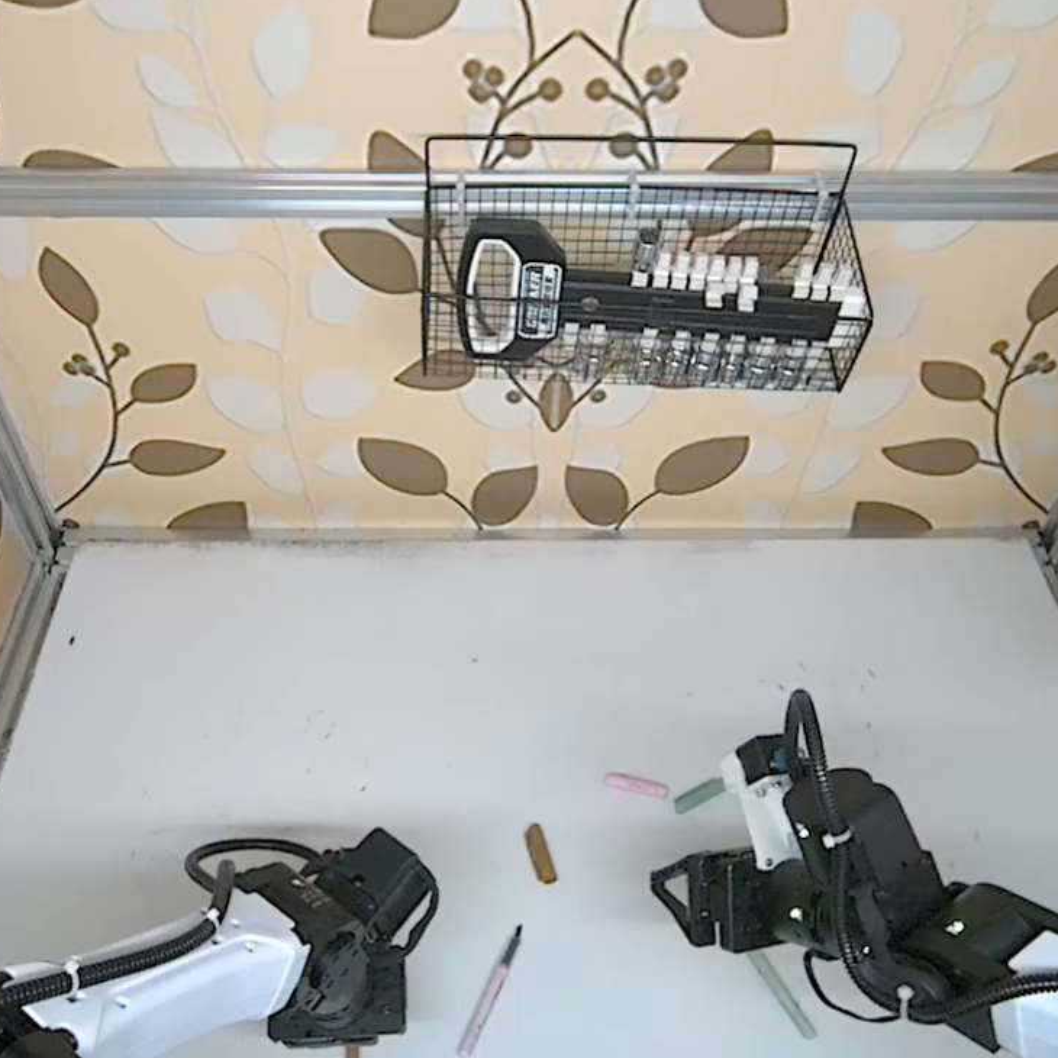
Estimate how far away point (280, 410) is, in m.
1.126
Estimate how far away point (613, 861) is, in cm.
96.6
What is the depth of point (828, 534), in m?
1.249
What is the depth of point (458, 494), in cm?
122.6
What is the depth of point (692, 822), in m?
0.999
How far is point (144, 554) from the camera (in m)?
1.222
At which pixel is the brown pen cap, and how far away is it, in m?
(544, 863), 0.961 m
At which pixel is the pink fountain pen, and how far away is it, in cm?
(489, 1000), 88.3 cm
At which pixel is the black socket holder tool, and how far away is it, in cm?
(663, 318), 85.5 cm
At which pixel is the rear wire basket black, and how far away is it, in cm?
(555, 260), 82.8 cm
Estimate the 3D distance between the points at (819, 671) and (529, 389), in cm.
41.9
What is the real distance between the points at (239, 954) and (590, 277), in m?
0.567
